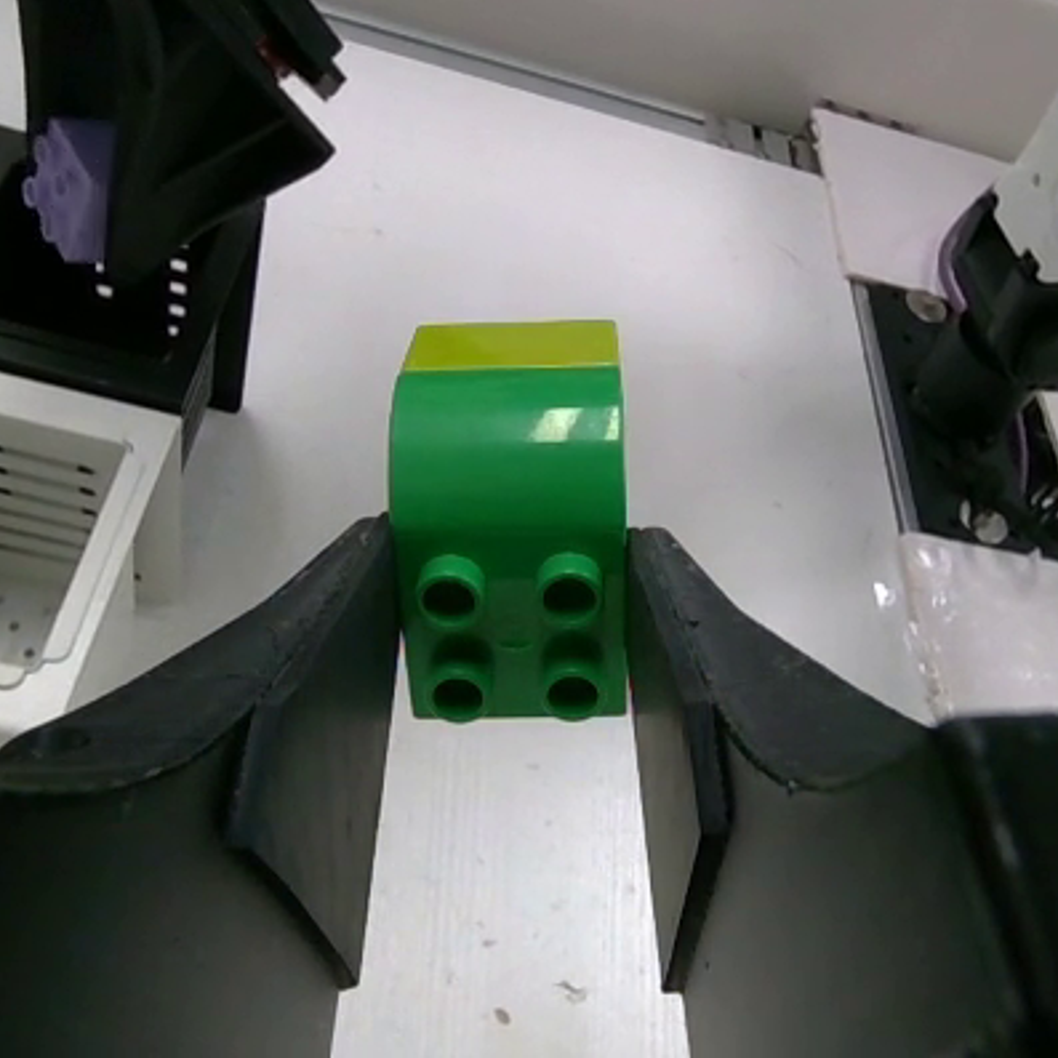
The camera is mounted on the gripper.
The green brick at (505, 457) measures 0.03 metres across.
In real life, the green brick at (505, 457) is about 0.05 metres long.
